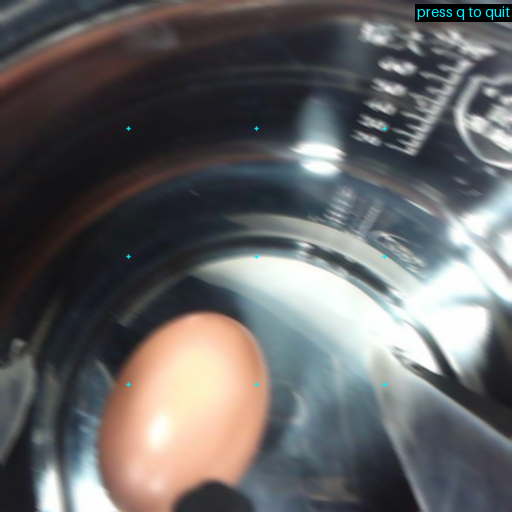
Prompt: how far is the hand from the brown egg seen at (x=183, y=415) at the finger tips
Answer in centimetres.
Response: 2 cm

